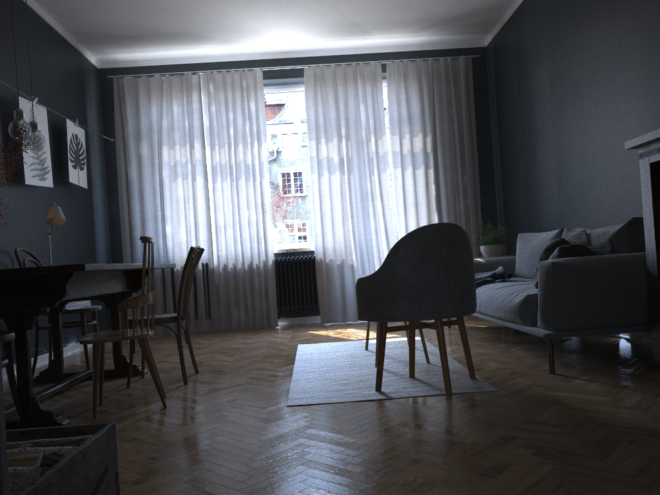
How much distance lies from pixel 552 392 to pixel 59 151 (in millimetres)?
4553

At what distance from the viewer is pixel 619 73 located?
12.3ft

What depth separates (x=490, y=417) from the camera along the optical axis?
2.28 metres

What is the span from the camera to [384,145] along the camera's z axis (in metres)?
6.16

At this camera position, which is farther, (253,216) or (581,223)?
(253,216)

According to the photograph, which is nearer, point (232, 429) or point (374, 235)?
point (232, 429)

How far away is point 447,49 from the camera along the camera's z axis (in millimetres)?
6377

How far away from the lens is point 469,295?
281 cm

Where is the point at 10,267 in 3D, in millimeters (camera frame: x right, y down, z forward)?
(-2334, 77, 4177)

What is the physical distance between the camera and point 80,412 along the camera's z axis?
9.28ft

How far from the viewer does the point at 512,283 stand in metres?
4.12

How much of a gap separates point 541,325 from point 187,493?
2068mm

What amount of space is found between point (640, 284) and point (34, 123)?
11.3 ft

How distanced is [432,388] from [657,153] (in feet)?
5.10

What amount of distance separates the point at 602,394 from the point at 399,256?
3.53 ft

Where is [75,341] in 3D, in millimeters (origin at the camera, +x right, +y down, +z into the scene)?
(-2319, 772, 5213)

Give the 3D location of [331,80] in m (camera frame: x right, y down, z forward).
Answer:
(0.02, -1.90, 6.16)

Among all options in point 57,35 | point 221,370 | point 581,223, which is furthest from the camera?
point 57,35

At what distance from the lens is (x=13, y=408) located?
2773 millimetres

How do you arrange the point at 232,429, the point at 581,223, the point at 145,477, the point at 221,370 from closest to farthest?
1. the point at 145,477
2. the point at 232,429
3. the point at 221,370
4. the point at 581,223

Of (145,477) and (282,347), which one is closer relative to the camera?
(145,477)

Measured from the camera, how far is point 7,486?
725mm

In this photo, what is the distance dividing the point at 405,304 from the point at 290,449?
3.11ft
